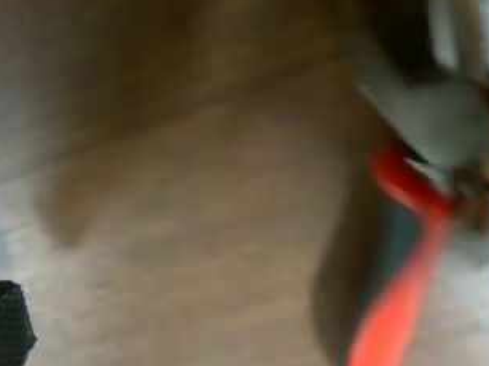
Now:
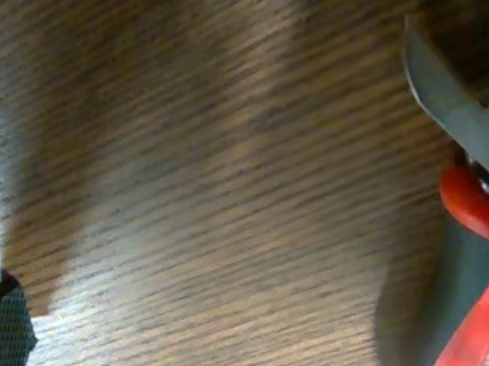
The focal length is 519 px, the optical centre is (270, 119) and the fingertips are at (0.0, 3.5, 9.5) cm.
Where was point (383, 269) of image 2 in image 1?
[323, 240]
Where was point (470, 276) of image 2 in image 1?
[397, 244]
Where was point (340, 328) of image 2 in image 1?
[283, 296]
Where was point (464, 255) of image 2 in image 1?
[393, 226]
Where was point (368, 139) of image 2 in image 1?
[314, 116]
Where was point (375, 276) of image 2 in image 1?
[316, 246]
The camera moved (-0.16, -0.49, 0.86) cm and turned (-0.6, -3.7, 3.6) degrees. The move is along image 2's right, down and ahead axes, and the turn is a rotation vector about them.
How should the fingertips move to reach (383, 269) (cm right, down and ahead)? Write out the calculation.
Match in image 1: (323, 240)
Lens distortion: small
With the camera's turn undone = (323, 240) rotated by (0.6, 3.7, -3.6) degrees = (364, 231)
Parallax in y = 231 − 269 = -38 px
Pixels from centre = 231 − 119 = 112 px
Depth = (focal length × move down − pixels from centre × move ahead) ÷ parallax = (519 × (-0.49) − 112 × 0.86) ÷ (-38) = (-254.31 − 96.32) ÷ (-38) = -350.63 ÷ (-38) = 9.2 cm
Right of the camera = (x − centre x) × depth ÷ focal length = (383 − 270) × 9.2 ÷ 519 = 2.0 cm
Down from the camera = (y − centre y) × depth ÷ focal length = (269 − 119) × 9.2 ÷ 519 = 2.7 cm
From the fingertips = (right, down, depth) − fingertips = (2.0, 2.7, 9.2) − (0.0, 3.5, 9.5) = (2.0, -0.8, -0.3) cm
Between the fingers? maybe
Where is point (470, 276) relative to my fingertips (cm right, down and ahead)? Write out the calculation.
Match in image 1: (397, 244)
Lens distortion: small
With the camera's turn undone = (397, 244) rotated by (0.6, 3.7, -3.6) degrees = (440, 231)
Parallax in y = 231 − 276 = -45 px
Pixels from centre = 231 − 119 = 112 px
Depth = (focal length × move down − pixels from centre × move ahead) ÷ parallax = (519 × (-0.49) − 112 × 0.86) ÷ (-45) = (-254.31 − 96.32) ÷ (-45) = -350.63 ÷ (-45) = 7.8 cm
Right of the camera = (x − centre x) × depth ÷ focal length = (470 − 270) × 7.8 ÷ 519 = 3.0 cm
Down from the camera = (y − centre y) × depth ÷ focal length = (276 − 119) × 7.8 ÷ 519 = 2.4 cm
From the fingertips = (right, down, depth) − fingertips = (3.0, 2.4, 7.8) − (0.0, 3.5, 9.5) = (3.0, -1.1, -1.7) cm
Between the fingers? maybe
